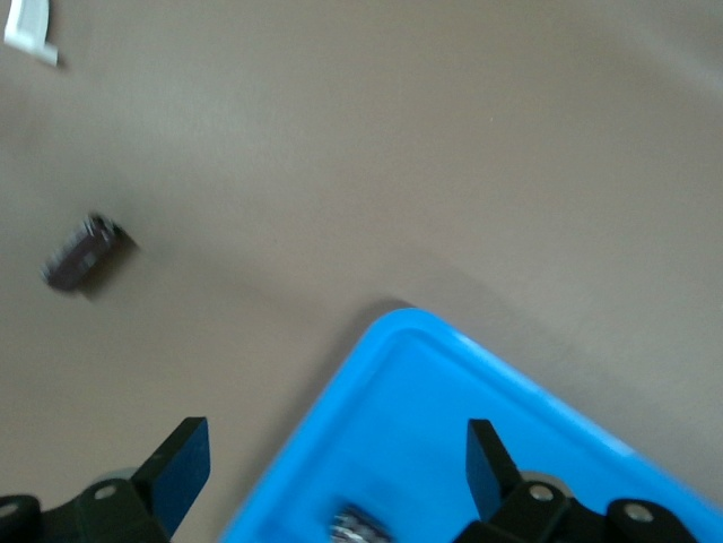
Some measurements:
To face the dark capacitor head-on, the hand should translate 20.4cm to the left and 6.5cm up.
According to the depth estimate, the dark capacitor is 32.8cm from the camera.
